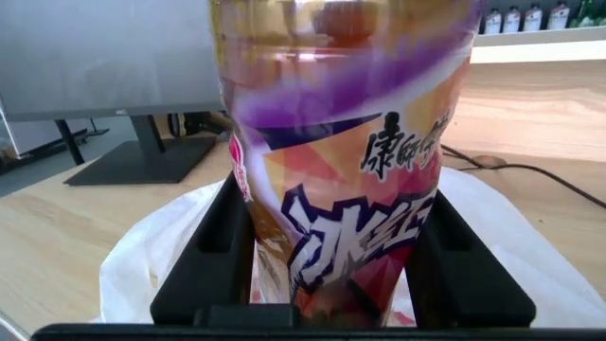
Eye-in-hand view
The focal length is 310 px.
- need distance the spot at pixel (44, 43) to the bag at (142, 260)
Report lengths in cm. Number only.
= 50.0
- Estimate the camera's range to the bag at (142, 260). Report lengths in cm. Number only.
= 25.5
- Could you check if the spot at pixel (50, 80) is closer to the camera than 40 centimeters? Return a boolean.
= False
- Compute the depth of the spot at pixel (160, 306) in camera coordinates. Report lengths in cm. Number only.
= 6.6
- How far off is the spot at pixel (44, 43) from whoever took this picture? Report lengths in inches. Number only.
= 20.7
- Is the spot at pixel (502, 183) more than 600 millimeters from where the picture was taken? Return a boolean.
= False
